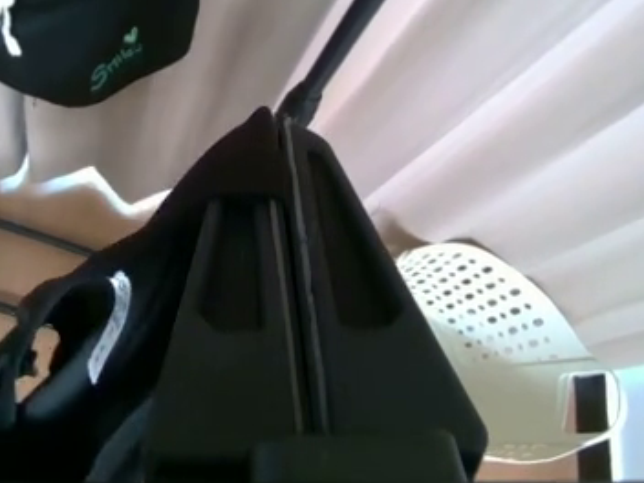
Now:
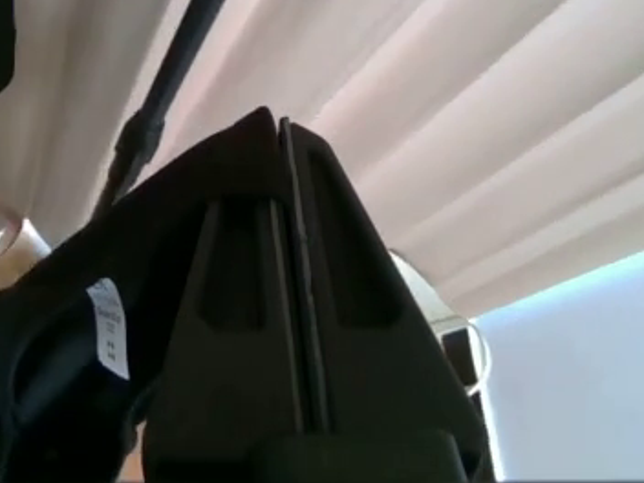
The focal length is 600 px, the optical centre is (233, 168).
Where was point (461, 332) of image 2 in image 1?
[597, 377]
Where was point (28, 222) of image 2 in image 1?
hidden
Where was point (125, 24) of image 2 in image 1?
[296, 11]
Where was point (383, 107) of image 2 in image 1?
[540, 119]
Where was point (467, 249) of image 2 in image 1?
[616, 288]
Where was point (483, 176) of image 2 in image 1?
out of view
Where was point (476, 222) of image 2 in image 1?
[631, 258]
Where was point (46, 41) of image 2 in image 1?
[222, 22]
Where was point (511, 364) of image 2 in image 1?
out of view
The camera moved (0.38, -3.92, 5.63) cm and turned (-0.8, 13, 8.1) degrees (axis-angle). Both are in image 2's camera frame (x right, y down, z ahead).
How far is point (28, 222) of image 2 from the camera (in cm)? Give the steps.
Match in image 1: hidden, so can't triangulate
Depth by eye ≈ 124.8 cm
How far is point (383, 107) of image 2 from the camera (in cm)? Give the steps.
Match in image 1: (540, 119)
Lens distortion: small
Corrected for the turn = (540, 119) rotated by (0.8, -13, -8.1) degrees = (375, 85)
Parallax in y = 85 − 107 = -22 px
Pixels from centre = 85 − 168 = -83 px
Depth = (focal length × move down − pixels from centre × move ahead) / parallax = (600 × (-3.92) − (-83) × 5.63) / (-22) = (-2352 − (-467.29)) / (-22) = -1884.71 / (-22) = 85.7 cm
